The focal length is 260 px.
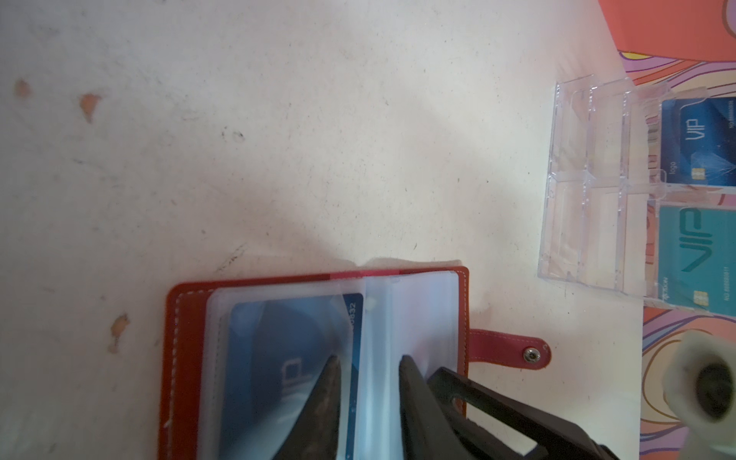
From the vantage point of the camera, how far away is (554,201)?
25.8cm

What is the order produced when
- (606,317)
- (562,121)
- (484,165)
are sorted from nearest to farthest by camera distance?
(484,165)
(562,121)
(606,317)

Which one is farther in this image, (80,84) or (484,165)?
(484,165)

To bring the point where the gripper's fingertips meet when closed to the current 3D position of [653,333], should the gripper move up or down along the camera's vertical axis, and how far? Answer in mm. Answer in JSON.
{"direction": "down", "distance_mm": 161}

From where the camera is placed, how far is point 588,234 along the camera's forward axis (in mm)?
250

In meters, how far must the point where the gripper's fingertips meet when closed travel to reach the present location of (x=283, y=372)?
0.031

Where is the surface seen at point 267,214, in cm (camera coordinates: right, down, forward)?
(-4.1, -0.5, 10.3)

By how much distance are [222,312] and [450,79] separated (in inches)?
6.96

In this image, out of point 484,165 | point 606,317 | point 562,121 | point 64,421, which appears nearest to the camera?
point 64,421

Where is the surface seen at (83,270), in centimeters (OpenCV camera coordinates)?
(-8.3, 1.2, 7.4)

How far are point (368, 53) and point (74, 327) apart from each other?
5.91 inches

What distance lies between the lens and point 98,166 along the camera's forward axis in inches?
3.00

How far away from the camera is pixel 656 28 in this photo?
1.407ft

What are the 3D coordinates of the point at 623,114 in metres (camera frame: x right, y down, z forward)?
(0.261, -0.108, 0.264)

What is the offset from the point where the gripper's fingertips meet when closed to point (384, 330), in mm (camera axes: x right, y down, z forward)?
(7, -3, 30)

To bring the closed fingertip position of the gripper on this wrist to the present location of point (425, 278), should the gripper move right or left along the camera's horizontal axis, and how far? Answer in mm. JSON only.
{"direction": "right", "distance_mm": 32}

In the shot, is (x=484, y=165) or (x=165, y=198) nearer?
(x=165, y=198)

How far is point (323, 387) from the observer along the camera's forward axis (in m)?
0.077

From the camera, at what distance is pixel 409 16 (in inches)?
5.90

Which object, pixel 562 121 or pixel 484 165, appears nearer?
pixel 484 165

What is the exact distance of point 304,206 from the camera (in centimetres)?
11.1

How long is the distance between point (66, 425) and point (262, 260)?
66 millimetres

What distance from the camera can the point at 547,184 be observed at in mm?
259

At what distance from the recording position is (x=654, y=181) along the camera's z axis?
0.250 m

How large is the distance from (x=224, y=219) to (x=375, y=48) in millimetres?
109

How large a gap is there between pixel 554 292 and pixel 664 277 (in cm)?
8.6

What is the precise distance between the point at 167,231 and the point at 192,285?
18mm
